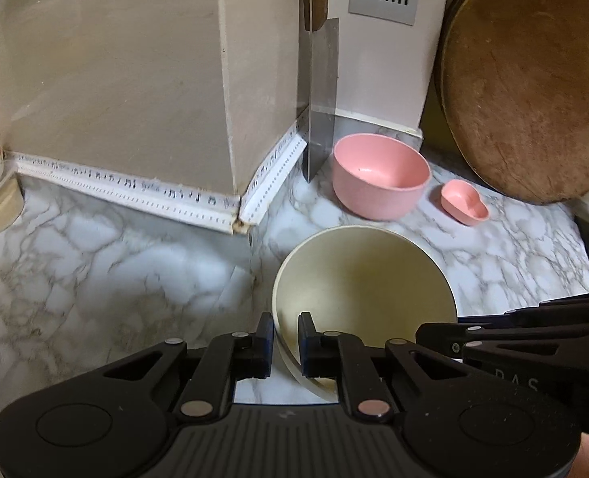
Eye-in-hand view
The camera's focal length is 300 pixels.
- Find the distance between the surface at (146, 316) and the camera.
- 23.9 centimeters
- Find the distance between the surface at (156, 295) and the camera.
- 25.5 centimeters
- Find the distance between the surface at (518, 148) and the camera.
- 32.9 centimeters
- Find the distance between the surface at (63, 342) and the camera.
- 21.0 centimeters
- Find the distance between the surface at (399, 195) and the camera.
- 28.9 centimeters
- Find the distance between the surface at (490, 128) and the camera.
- 32.6 centimeters
